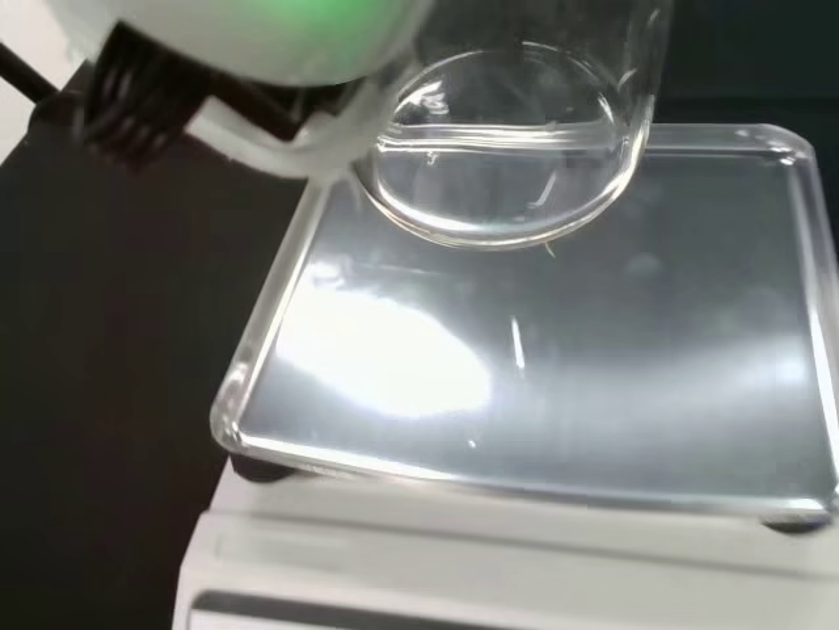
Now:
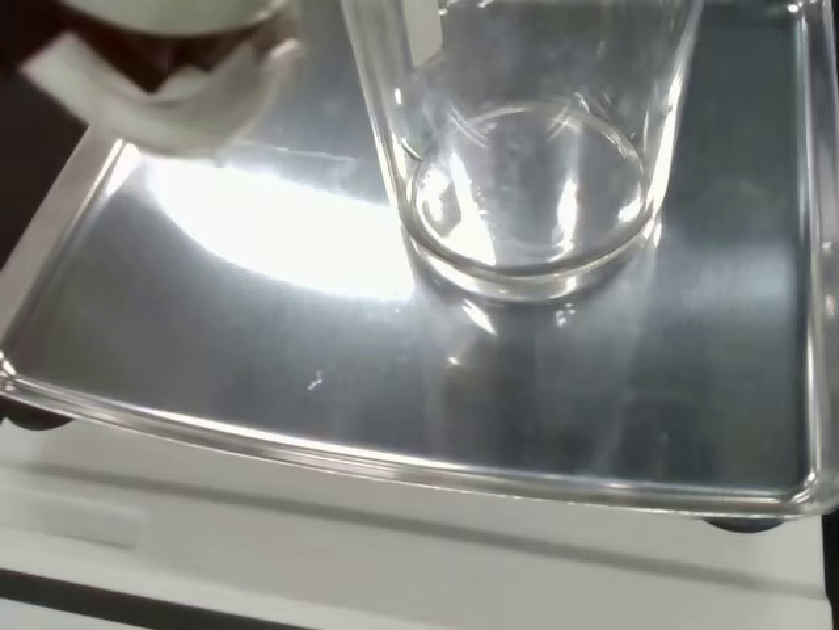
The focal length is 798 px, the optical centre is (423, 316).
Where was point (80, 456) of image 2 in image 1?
[289, 500]
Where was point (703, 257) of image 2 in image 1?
[742, 340]
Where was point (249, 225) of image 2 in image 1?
[399, 325]
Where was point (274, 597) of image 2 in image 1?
[454, 595]
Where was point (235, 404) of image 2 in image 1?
[412, 455]
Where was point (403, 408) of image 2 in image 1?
[537, 454]
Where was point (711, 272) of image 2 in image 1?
[749, 350]
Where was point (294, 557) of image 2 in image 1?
[464, 566]
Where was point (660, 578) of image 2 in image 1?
[736, 569]
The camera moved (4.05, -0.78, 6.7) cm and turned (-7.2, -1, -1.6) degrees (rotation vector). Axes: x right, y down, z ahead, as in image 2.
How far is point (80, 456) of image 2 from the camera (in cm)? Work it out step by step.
In image 1: (289, 500)
Lens distortion: small
Without the rotation = (289, 500) rotated by (7.2, 1, 1.6) degrees = (302, 393)
Disparity in x = 302 - 80 = 222 px
Pixels from centre = 302 - 423 = -121 px
Depth = (focal length * move right - pixels from centre * move ahead) / disparity = (798 * 4.05 - (-121) * 6.7) / 222 = (3231.9 - (-810.7)) / 222 = 4042.6 / 222 = 18.2 cm
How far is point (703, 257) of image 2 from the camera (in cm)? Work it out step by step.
In image 1: (742, 340)
Lens distortion: small
Without the rotation = (742, 340) rotated by (7.2, 1, 1.6) degrees = (760, 249)
Disparity in x = 760 - 703 = 57 px
Pixels from centre = 760 - 423 = 337 px
Depth = (focal length * move right - pixels from centre * move ahead) / disparity = (798 * 4.05 - 337 * 6.7) / 57 = (3231.9 - 2257.9) / 57 = 974 / 57 = 17.1 cm
